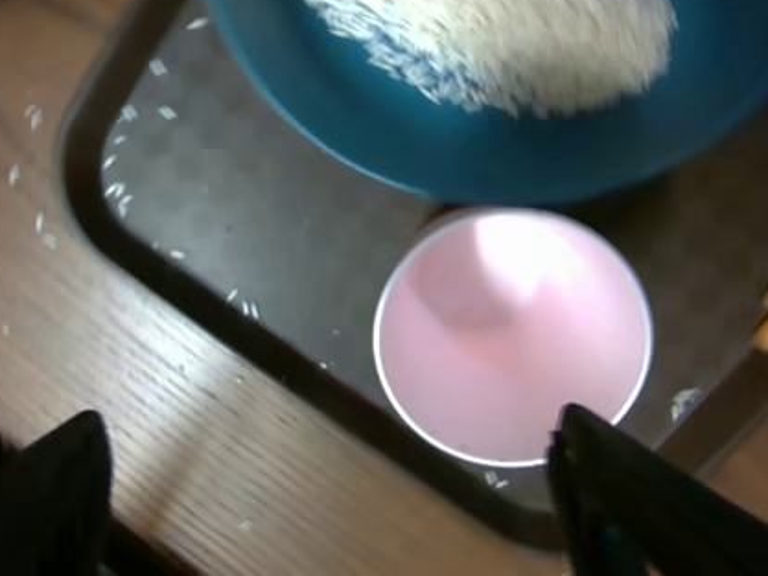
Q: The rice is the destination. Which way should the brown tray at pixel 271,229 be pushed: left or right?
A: right
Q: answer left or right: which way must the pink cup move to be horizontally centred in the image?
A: left
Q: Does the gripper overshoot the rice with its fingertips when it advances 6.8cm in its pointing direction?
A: no
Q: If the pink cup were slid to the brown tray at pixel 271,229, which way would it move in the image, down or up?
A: up
